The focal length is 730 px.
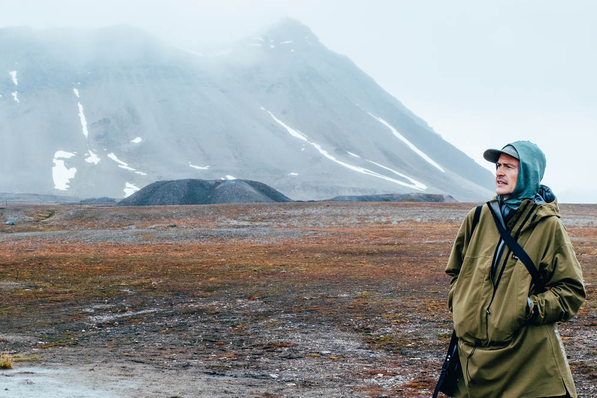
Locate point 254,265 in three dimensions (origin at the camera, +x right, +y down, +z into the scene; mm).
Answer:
(-1899, 2917, 32356)

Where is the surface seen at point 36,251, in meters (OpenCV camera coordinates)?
(-14.52, 2.95, 41.26)

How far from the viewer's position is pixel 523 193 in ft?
16.3

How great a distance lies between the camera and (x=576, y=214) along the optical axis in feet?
221

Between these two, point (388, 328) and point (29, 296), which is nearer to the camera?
point (388, 328)

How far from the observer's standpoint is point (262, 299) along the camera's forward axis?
2222 cm

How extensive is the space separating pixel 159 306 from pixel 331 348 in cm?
757

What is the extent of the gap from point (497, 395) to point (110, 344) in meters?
12.5

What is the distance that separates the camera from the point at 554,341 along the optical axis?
4.74 metres

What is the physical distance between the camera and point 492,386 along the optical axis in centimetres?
476

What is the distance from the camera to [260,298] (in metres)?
22.3

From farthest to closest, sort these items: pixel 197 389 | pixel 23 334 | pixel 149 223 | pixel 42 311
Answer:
pixel 149 223 → pixel 42 311 → pixel 23 334 → pixel 197 389

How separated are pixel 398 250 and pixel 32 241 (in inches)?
963

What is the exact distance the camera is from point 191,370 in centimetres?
1334

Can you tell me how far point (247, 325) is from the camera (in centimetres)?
1819

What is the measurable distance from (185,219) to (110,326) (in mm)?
46409

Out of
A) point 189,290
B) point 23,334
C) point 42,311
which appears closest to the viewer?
point 23,334

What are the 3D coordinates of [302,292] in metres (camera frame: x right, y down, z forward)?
(0.16, 3.00, 23.62)

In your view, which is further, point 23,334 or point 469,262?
point 23,334

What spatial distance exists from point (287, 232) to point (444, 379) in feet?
159

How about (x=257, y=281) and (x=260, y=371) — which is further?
(x=257, y=281)

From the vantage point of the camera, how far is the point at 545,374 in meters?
4.65

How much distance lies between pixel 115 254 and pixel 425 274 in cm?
1841
